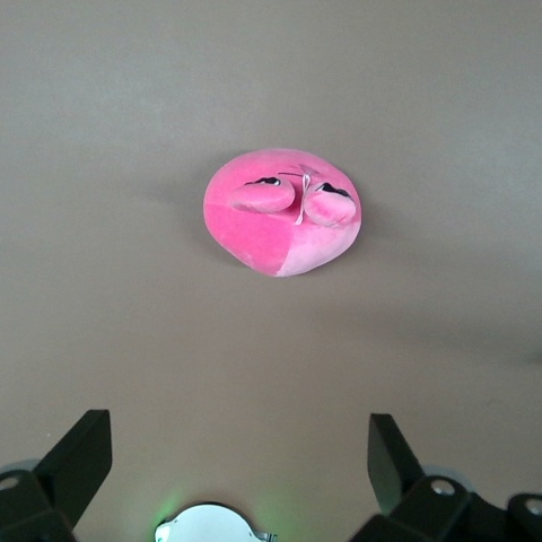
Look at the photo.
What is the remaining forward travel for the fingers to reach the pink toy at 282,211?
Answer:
0.290 m or so.
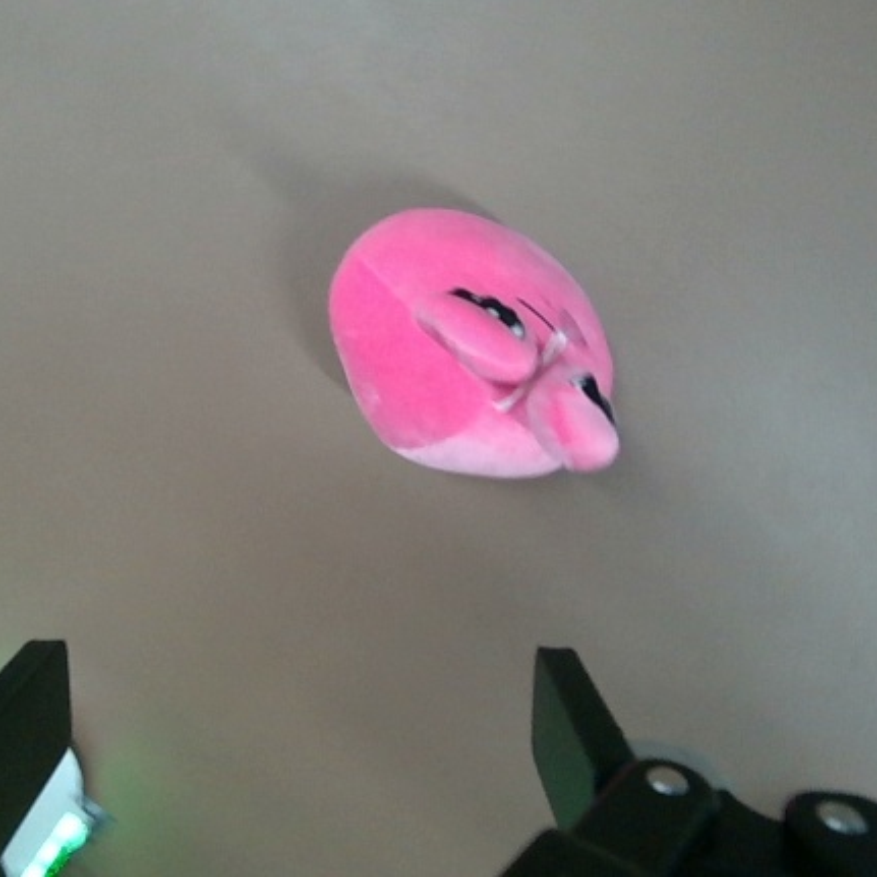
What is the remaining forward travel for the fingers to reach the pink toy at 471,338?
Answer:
0.205 m or so.
